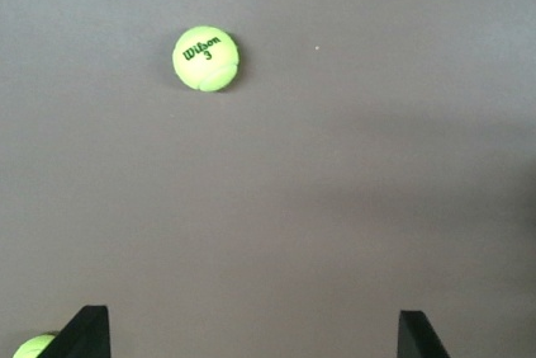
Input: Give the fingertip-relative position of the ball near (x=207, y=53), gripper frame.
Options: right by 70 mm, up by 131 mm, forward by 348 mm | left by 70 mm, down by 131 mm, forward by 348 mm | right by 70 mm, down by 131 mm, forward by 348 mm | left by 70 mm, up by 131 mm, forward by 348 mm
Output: left by 70 mm, up by 131 mm, forward by 348 mm
